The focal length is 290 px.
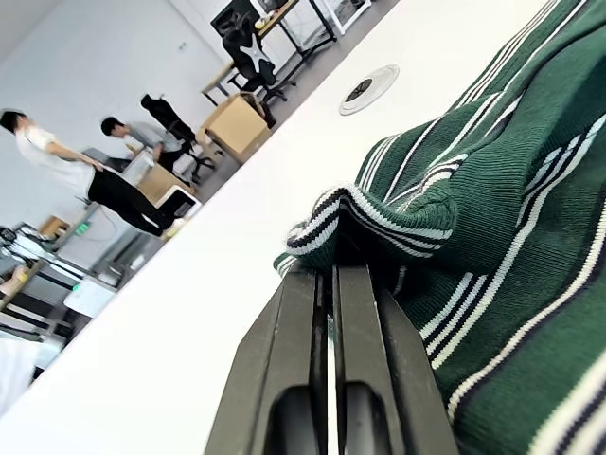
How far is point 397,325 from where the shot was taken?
0.063 metres

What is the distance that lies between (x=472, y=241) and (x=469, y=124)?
9.8cm

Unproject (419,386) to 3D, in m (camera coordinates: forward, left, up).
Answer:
(0.054, -0.019, -0.027)

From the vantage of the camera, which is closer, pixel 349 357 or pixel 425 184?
pixel 349 357

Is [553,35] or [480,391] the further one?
[553,35]

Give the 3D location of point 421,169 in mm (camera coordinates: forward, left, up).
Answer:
(163, -60, 42)

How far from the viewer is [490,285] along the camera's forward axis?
0.298 feet

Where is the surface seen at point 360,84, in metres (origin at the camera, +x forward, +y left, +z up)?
(0.375, -0.057, 0.207)

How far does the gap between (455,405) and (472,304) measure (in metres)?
0.031

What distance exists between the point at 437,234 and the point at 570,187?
5.3 centimetres

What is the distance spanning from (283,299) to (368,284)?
21mm

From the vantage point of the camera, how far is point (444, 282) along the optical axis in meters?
0.096

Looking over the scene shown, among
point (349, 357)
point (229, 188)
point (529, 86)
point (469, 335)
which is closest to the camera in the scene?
point (349, 357)

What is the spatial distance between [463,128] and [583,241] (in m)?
0.098

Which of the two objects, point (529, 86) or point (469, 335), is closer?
point (469, 335)

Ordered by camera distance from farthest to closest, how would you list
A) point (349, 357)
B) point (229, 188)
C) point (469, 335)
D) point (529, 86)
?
point (229, 188) → point (529, 86) → point (469, 335) → point (349, 357)

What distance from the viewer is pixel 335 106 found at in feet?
1.252

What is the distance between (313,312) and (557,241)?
0.080 metres

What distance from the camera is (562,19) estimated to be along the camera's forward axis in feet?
0.582

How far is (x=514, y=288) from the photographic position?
8.8cm

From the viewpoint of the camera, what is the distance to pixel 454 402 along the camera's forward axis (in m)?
0.075

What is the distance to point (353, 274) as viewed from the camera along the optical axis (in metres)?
0.075

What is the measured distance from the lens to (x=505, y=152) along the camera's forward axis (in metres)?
0.103
